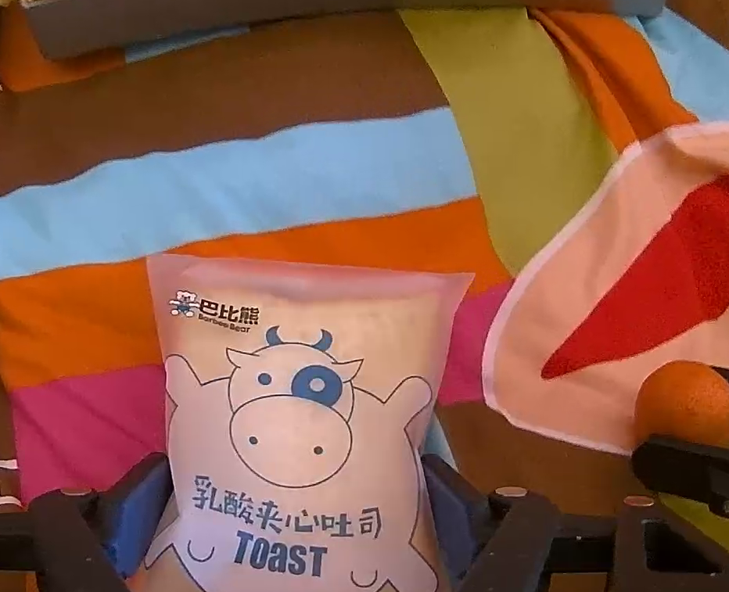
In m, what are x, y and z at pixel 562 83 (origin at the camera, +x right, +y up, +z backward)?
(0.098, 0.103, -0.261)

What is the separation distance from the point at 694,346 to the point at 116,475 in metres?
0.21

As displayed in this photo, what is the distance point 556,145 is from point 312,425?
7.12 inches

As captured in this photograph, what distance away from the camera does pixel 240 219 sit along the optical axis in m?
0.20

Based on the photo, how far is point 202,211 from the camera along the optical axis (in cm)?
20.0

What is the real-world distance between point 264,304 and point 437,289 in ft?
0.16

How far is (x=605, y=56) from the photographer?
27.0 centimetres

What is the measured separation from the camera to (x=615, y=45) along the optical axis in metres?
0.27

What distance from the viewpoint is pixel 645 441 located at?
16.3 centimetres

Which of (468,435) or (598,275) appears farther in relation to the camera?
(598,275)

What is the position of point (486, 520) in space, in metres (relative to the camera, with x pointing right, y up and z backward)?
(0.025, -0.043, -0.107)

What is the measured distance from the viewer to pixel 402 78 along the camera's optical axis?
24.4 centimetres

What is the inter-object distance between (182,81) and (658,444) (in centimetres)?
23.1

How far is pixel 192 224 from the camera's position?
198 mm

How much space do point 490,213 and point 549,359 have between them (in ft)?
0.22

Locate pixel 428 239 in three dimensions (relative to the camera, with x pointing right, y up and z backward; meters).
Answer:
(0.025, 0.022, -0.224)

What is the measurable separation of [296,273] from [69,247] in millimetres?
89

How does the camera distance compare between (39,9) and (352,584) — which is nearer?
(352,584)

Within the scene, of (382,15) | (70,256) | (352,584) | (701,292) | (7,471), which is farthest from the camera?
(382,15)

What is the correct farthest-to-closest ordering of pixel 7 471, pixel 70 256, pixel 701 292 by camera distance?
pixel 701 292 > pixel 70 256 > pixel 7 471

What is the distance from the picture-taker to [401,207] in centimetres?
22.4

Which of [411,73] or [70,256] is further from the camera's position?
[411,73]

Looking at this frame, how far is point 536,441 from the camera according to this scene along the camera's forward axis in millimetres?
177
